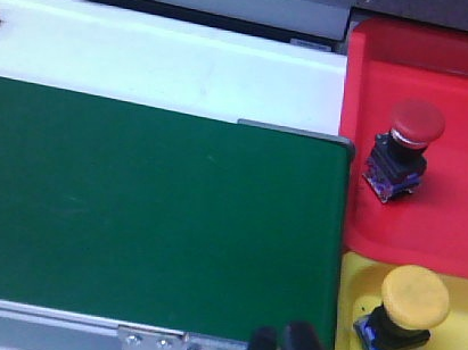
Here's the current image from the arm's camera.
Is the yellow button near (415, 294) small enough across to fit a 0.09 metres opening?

yes

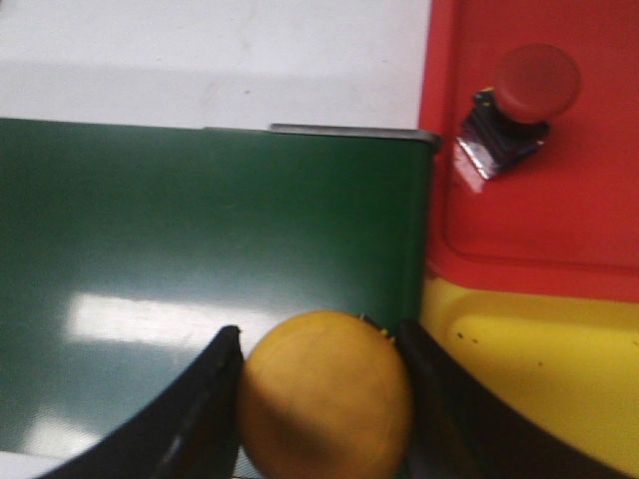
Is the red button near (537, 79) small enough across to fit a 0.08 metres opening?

yes

